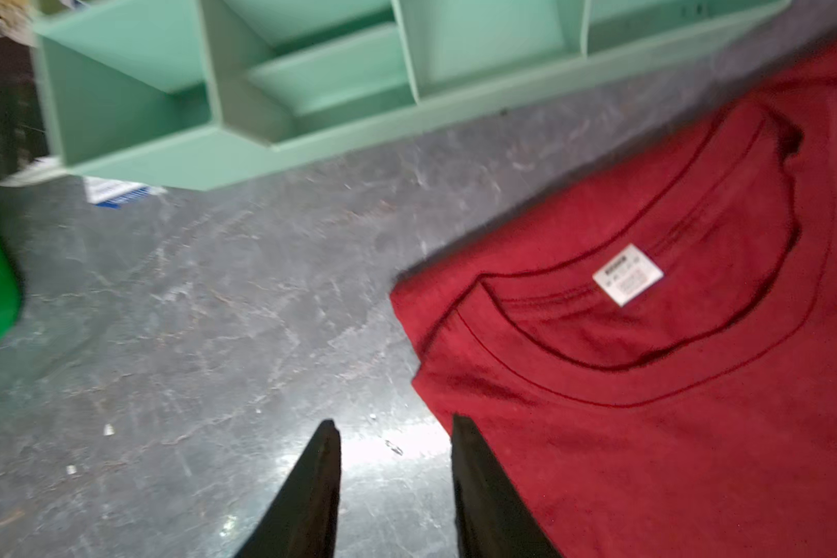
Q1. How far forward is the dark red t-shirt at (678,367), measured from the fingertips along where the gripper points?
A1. Looks like 7.4 cm.

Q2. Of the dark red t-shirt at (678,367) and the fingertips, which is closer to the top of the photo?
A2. The dark red t-shirt at (678,367) is nearer the top of the photo than the fingertips.

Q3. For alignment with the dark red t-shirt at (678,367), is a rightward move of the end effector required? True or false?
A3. true

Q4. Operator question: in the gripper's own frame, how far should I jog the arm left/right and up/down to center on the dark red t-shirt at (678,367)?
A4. You'd move 15.0 cm right and 4.7 cm down.

